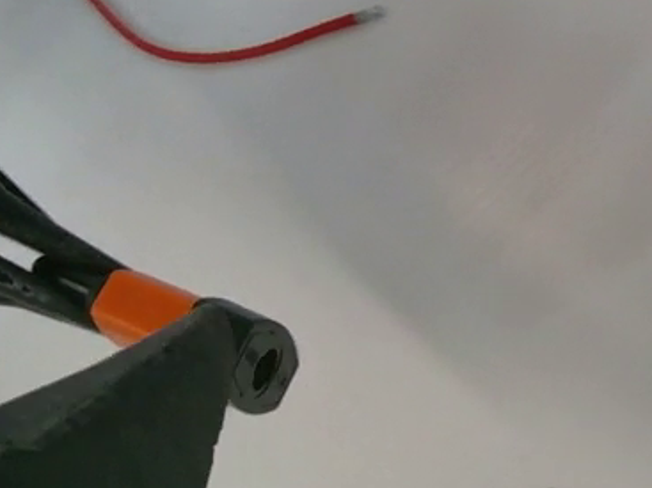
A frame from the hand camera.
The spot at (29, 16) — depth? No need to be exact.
20 in, roughly.
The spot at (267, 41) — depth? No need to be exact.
16 in, roughly.
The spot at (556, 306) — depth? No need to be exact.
11 in, roughly.
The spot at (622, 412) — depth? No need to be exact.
10 in, roughly.
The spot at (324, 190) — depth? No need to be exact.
13 in, roughly.
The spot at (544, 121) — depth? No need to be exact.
12 in, roughly.
